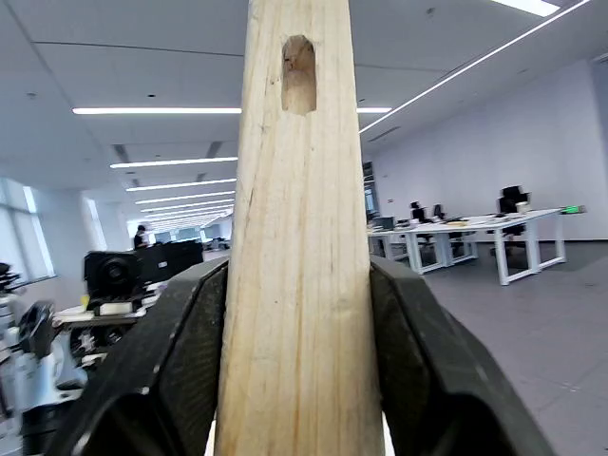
Input: Range to the wooden leg seen at [299, 189]?
(1) 0.085m (2) 0.147m (3) 0.050m (4) 0.029m
Output: (1) 0.085m
Input: Relative to the camera, is pixel [270, 59] farther off than pixel [294, 328]?
(1) Yes (2) No
Output: (1) Yes
Input: How far is pixel [322, 256] from me, looking through this camera?
(1) 0.051m (2) 0.126m (3) 0.198m (4) 0.081m
Output: (4) 0.081m
Input: How far is pixel [308, 38] from where the picture was taken?
(1) 0.012m (2) 0.024m (3) 0.048m (4) 0.096m
Output: (4) 0.096m
